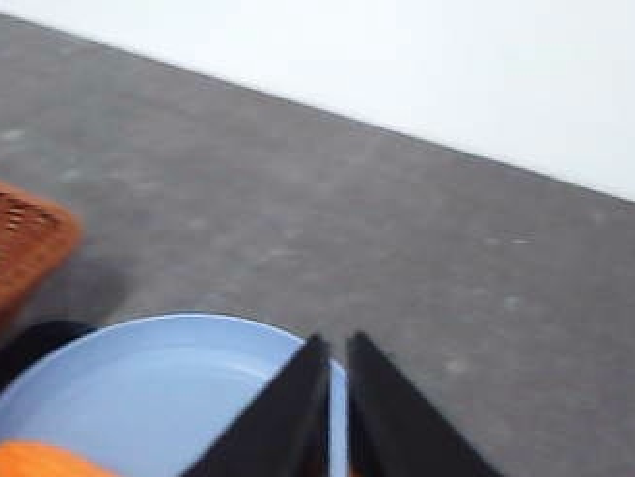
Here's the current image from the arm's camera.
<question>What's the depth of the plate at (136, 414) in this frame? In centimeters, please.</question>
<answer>Around 47.5 cm.</answer>
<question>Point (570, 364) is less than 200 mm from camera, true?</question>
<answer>No.</answer>
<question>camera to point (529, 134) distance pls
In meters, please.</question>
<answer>Around 0.753 m.</answer>
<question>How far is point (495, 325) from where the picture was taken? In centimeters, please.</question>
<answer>Around 59.1 cm.</answer>
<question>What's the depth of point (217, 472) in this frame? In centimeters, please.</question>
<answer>Around 8.6 cm.</answer>
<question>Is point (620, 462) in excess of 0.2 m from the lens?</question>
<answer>Yes.</answer>
